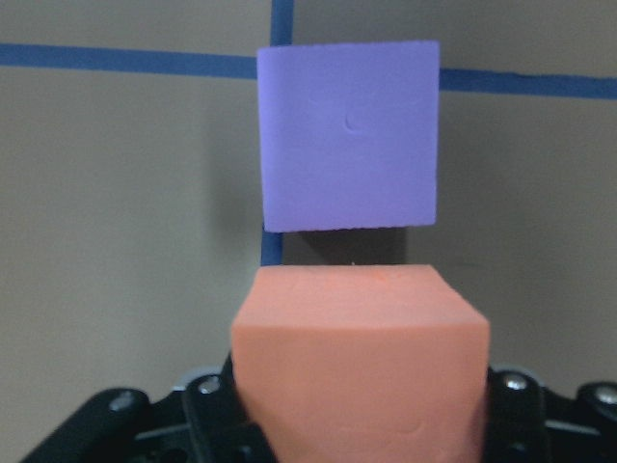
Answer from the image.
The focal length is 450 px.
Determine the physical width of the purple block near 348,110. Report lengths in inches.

2.2 inches

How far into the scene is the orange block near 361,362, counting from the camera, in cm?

10.7 centimetres

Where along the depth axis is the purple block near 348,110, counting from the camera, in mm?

145 millimetres

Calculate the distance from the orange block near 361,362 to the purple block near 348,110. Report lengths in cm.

7.9 centimetres

